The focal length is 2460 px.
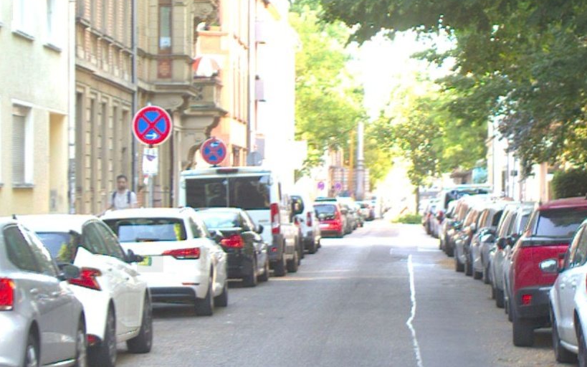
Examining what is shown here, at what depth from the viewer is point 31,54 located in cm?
4218

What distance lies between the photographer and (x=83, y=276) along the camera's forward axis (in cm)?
1989

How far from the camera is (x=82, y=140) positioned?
49583 mm

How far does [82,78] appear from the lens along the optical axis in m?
48.3

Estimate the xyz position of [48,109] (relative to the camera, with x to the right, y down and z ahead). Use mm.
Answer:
(-4503, -1361, 45002)

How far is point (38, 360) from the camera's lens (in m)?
17.6

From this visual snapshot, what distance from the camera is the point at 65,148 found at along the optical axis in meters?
46.0

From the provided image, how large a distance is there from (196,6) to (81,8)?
1845 centimetres

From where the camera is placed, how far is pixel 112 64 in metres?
52.8

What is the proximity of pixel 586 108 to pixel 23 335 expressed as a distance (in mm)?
55907

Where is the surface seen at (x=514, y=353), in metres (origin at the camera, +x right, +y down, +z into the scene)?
(2.16, 1.66, 24.16)

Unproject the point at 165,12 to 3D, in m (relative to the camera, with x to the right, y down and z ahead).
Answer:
(-3.42, -4.55, 65.92)

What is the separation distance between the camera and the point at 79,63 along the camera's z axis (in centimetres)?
4812

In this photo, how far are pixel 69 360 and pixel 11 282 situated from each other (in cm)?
112

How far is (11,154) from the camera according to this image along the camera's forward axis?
41.4 metres
